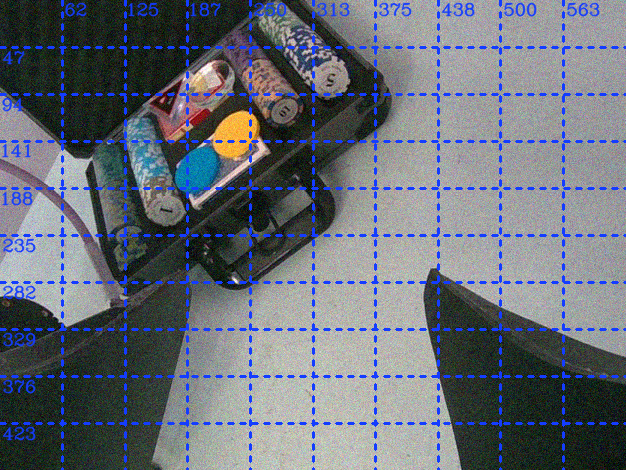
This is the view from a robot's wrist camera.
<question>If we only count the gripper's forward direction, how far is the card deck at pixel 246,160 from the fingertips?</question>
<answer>About 0.221 m along the axis.</answer>
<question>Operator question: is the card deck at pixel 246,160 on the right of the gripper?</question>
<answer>no</answer>
